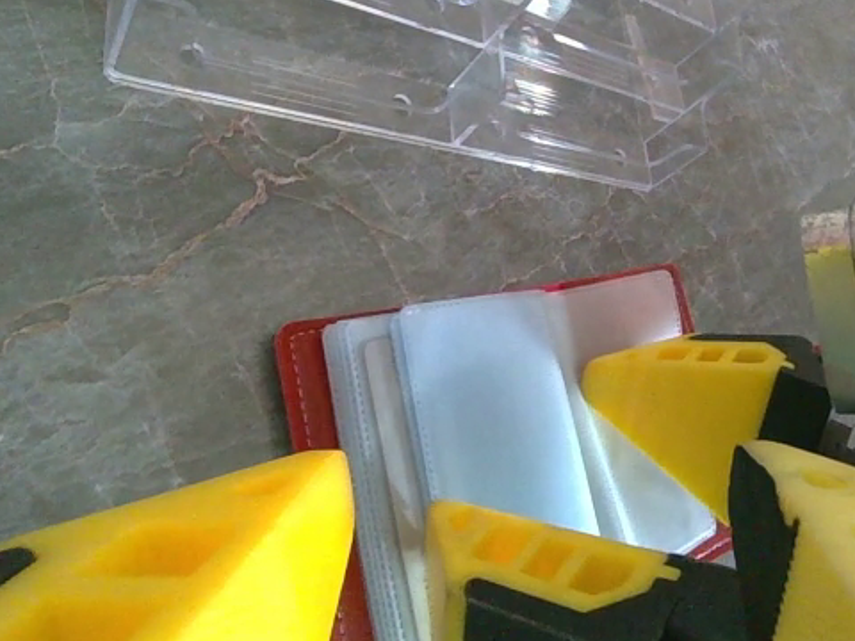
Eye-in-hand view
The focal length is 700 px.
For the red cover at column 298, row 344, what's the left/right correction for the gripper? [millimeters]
left: 60 millimeters
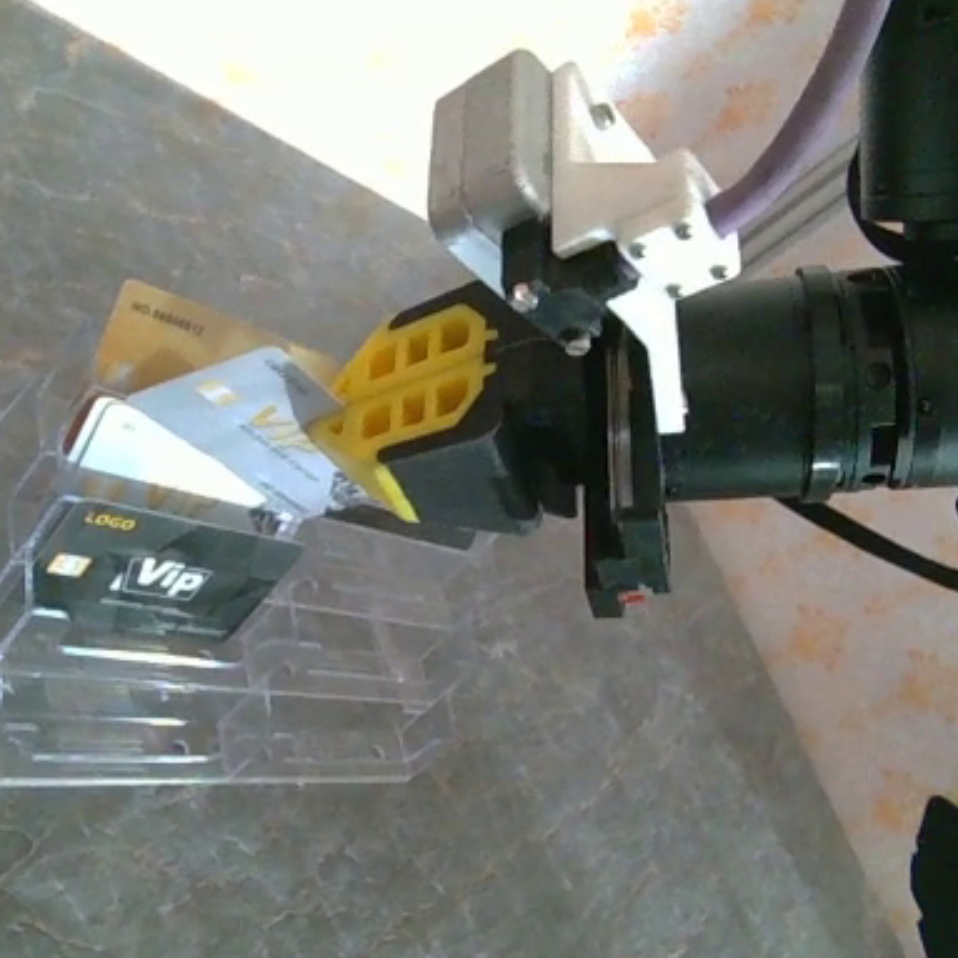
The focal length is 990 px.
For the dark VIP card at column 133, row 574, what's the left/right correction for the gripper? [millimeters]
left: 92 millimeters
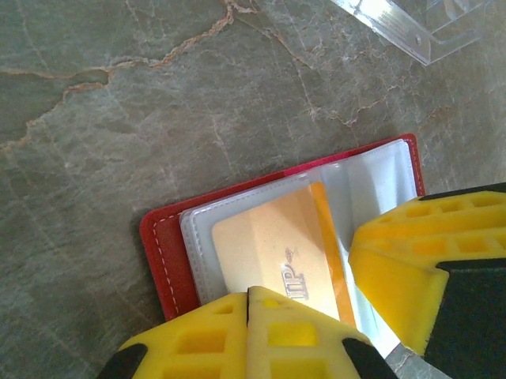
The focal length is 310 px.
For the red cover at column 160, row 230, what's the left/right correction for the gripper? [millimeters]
left: 27 millimeters
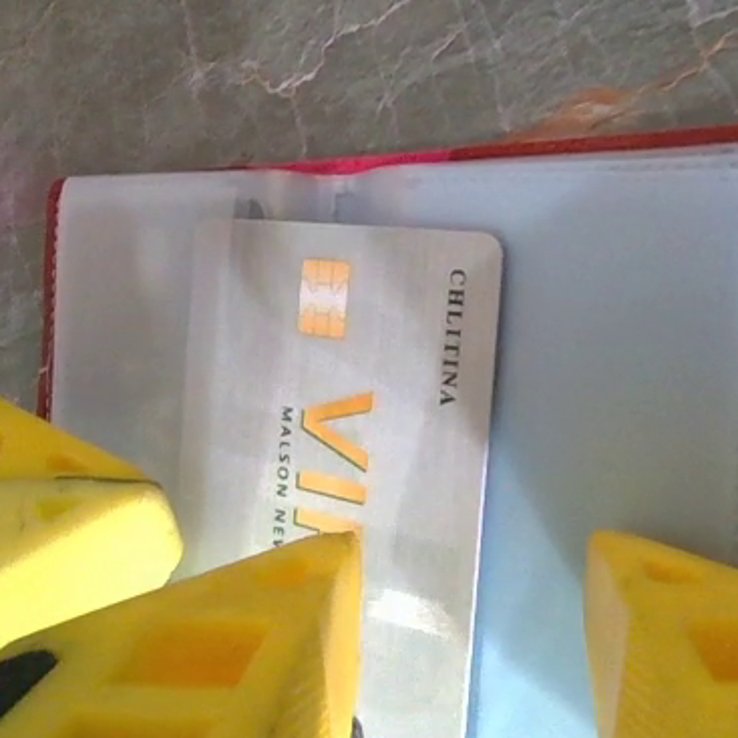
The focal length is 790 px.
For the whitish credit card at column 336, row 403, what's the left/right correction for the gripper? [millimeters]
left: 20 millimeters
